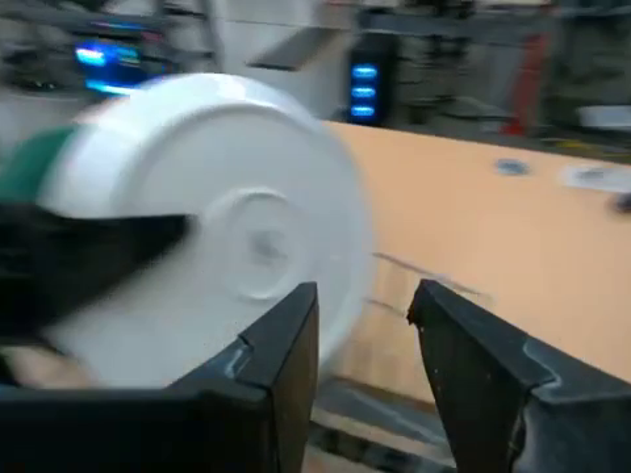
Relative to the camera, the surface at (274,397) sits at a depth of 61 mm.
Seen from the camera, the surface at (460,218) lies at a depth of 823 mm.
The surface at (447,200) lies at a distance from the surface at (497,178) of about 160 mm.
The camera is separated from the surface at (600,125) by 2259 mm.
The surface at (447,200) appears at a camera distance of 879 mm.
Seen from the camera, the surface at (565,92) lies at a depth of 2696 mm.
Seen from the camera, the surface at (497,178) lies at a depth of 945 mm.
